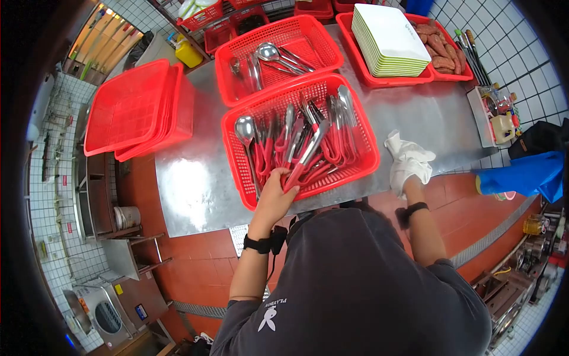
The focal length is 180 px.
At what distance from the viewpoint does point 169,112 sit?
0.50 m

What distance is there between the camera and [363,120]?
0.50m

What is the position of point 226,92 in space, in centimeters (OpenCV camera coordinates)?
(-25.8, -31.9, 54.5)

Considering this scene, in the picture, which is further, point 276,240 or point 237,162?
point 237,162

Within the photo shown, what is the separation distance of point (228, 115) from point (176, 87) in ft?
0.93

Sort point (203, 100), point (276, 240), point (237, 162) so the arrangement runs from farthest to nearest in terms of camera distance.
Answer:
point (203, 100) > point (237, 162) > point (276, 240)

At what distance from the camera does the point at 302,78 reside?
1.744 ft

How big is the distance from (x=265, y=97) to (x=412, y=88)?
57.4cm

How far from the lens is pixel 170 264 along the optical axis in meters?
1.66

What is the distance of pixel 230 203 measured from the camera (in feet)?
2.17

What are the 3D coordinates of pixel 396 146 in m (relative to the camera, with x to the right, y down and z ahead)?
(0.341, -0.132, 0.570)

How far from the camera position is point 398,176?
0.54 meters

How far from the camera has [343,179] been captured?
510mm

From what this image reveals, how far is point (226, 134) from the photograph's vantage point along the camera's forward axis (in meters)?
0.53

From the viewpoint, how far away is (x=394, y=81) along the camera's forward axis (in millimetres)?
503

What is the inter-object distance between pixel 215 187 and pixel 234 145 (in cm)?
23.0

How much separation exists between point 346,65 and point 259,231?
69.1 centimetres

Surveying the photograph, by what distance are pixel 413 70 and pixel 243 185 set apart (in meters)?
0.70

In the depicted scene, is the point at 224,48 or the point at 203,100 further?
the point at 203,100

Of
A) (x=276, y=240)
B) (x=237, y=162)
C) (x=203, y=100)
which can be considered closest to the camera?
(x=276, y=240)

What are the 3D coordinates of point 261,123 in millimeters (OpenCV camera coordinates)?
(-128, -196, 560)

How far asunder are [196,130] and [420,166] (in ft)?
2.98
